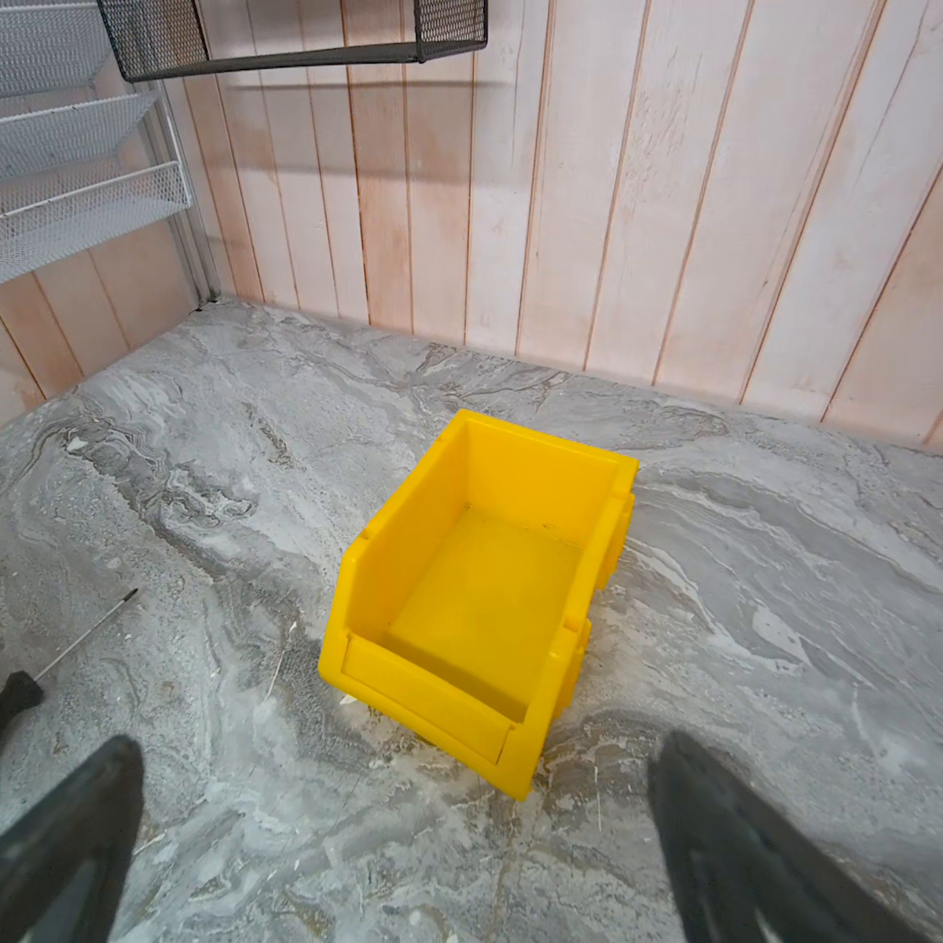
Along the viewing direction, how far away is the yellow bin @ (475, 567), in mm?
It's 363 mm away.
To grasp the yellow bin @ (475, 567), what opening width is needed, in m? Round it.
Around 0.12 m across.
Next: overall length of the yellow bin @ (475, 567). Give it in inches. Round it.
That's around 7 in.
